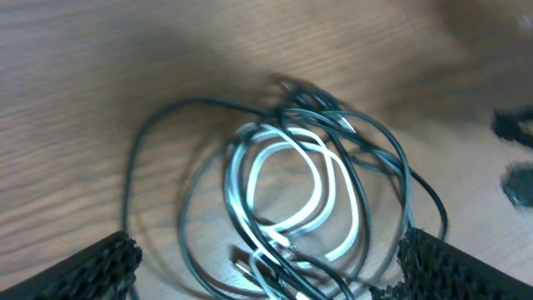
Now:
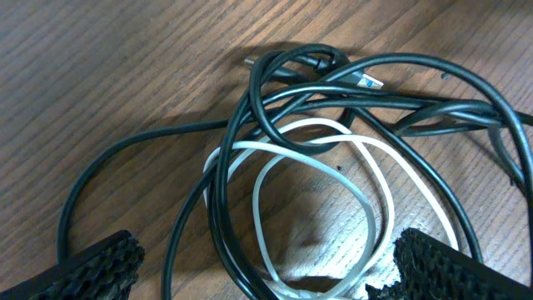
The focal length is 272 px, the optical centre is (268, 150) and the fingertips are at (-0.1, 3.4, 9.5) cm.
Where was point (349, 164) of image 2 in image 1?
[317, 166]
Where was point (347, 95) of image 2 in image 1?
[330, 125]
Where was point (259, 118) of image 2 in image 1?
[281, 117]
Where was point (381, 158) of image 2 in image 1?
[336, 171]
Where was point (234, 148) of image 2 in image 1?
[263, 127]
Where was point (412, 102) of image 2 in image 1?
[363, 143]
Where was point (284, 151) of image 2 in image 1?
[288, 139]
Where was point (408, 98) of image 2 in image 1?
[362, 140]
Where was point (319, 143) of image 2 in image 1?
[306, 145]
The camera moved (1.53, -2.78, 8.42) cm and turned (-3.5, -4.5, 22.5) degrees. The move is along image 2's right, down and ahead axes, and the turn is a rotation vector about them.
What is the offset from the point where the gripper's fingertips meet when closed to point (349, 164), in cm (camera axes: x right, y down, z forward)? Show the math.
Match in image 1: (317, 166)
Lens distortion: small
With the camera's turn undone = (317, 166) rotated by (3.5, 4.5, -22.5) degrees = (338, 125)
Disparity in y = 125 − 164 = -39 px
Pixels from centre = 125 − 150 = -25 px
Depth = (focal length × move down − pixels from centre × move ahead) ÷ disparity = (272 × (-2.78) − (-25) × 8.42) ÷ (-39) = (-756.16 − (-210.5)) ÷ (-39) = -545.66 ÷ (-39) = 14.0 cm
Right of the camera = (x − centre x) × depth ÷ focal length = (349 − 268) × 14.0 ÷ 272 = 4.2 cm
Down from the camera = (y − centre y) × depth ÷ focal length = (164 − 150) × 14.0 ÷ 272 = 0.7 cm
Offset = (right, down, depth) − fingertips = (4.2, 0.7, 14.0) − (-0.1, 3.4, 9.5) = (4.3, -2.7, 4.5) cm
Between the fingers? no
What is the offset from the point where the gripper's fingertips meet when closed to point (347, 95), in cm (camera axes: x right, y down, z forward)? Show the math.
Match in image 1: (330, 125)
Lens distortion: small
With the camera's turn undone = (330, 125) rotated by (3.5, 4.5, -22.5) degrees = (335, 81)
Disparity in y = 81 − 95 = -14 px
Pixels from centre = 81 − 150 = -69 px
Depth = (focal length × move down − pixels from centre × move ahead) ÷ disparity = (272 × (-2.78) − (-69) × 8.42) ÷ (-14) = (-756.16 − (-580.98)) ÷ (-14) = -175.18 ÷ (-14) = 12.5 cm
Right of the camera = (x − centre x) × depth ÷ focal length = (347 − 268) × 12.5 ÷ 272 = 3.6 cm
Down from the camera = (y − centre y) × depth ÷ focal length = (95 − 150) × 12.5 ÷ 272 = -2.5 cm
Offset = (right, down, depth) − fingertips = (3.6, -2.5, 12.5) − (-0.1, 3.4, 9.5) = (3.7, -5.9, 3.0) cm
Between the fingers? no
